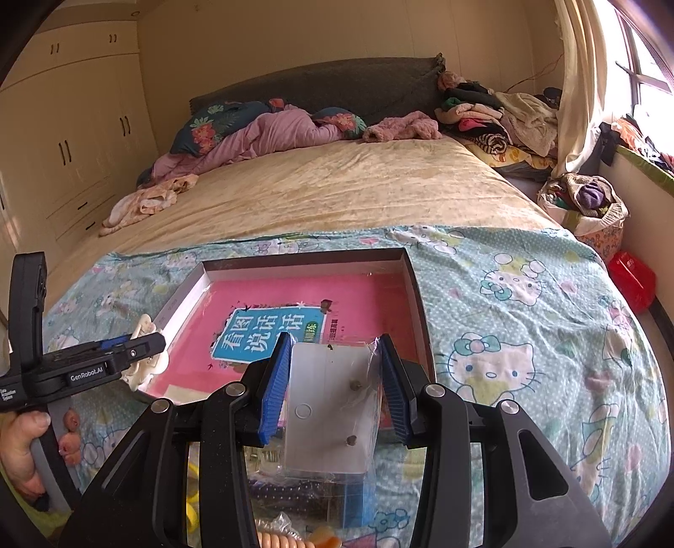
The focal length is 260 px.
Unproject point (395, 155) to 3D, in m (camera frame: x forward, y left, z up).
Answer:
(0.898, -0.234, 0.464)

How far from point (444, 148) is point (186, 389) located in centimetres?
119.5

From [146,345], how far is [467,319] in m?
0.313

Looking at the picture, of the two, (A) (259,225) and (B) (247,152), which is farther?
(B) (247,152)

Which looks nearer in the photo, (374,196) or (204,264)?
(204,264)

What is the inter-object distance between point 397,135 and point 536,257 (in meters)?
1.142

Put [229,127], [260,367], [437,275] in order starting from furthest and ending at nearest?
[229,127] → [437,275] → [260,367]

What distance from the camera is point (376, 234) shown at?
1.381 feet

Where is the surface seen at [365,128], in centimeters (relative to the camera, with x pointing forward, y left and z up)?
(130.8, -17.4, 85.2)

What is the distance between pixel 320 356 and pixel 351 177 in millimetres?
686

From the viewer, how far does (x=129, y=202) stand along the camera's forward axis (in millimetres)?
862

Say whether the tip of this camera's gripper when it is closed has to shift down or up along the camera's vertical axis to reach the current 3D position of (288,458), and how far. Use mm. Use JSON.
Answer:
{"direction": "down", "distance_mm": 46}

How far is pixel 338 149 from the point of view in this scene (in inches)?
43.19

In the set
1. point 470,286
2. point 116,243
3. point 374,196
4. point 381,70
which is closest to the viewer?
point 470,286

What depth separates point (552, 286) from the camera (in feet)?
0.863

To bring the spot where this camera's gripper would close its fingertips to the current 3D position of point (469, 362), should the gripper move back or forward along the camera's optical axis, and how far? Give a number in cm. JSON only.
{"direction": "forward", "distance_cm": 7.9}

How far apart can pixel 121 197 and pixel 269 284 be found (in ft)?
8.315

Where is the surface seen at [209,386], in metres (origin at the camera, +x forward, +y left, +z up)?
(0.221, 0.126, -0.110)

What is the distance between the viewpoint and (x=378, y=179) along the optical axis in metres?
0.677

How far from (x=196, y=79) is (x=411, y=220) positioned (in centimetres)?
256.9

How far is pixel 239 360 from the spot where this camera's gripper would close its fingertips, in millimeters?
161

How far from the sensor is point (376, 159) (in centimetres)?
88.3

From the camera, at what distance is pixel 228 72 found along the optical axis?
162.8 cm

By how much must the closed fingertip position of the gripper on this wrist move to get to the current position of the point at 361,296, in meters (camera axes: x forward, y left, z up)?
(0.176, -0.030, 0.013)

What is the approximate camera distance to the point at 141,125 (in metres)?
1.785

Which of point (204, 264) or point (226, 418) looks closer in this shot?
point (226, 418)

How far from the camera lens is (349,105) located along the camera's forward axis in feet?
5.149
